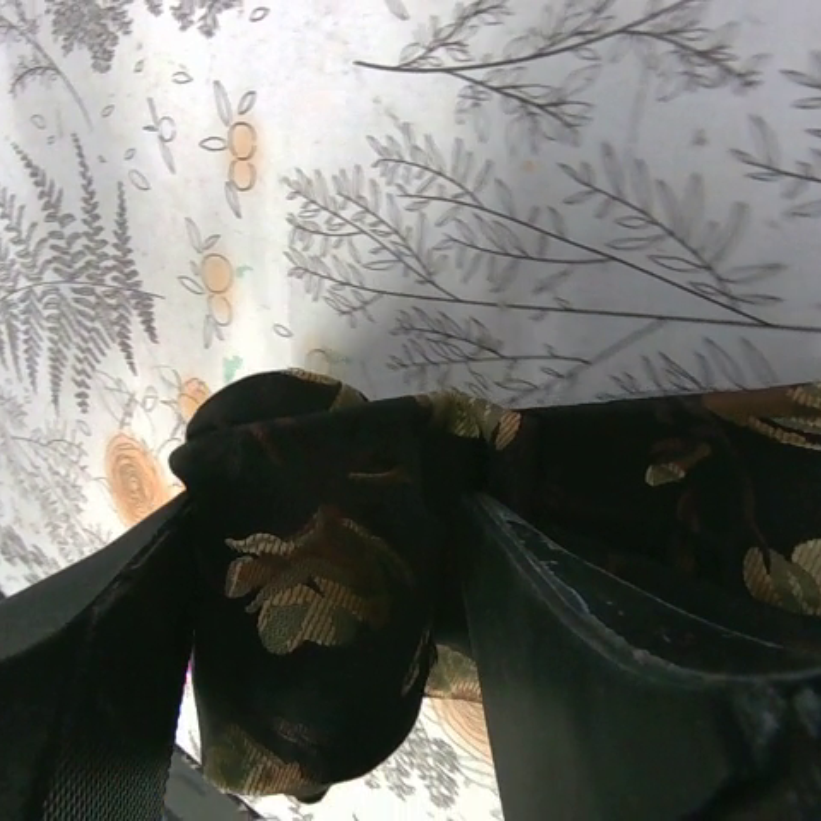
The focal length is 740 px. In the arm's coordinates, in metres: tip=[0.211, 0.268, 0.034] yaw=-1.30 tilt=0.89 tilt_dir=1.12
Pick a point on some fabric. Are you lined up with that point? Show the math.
Fabric: at (531, 204)
Spot straight below the gripper: (334, 510)
Error right in the picture ≈ 0.022 m
Error up in the picture ≈ 0.059 m
Picture right, in the arm's axes = (cos(yaw), sin(yaw)) = (cos(-1.30), sin(-1.30)) = (0.267, -0.964)
Picture up, in the arm's axes = (-sin(yaw), cos(yaw)) = (0.964, 0.267)
Move = error right × picture right + error up × picture up = 0.022 × (0.267, -0.964) + 0.059 × (0.964, 0.267) = (0.063, -0.005) m
New position = tip + move = (0.211, 0.268) + (0.063, -0.005) = (0.274, 0.263) m
Length of the move = √(0.063² + (-0.005)²) = 0.063 m
Lined up (within 0.02 m)? 0.063 ≥ 0.02, so no
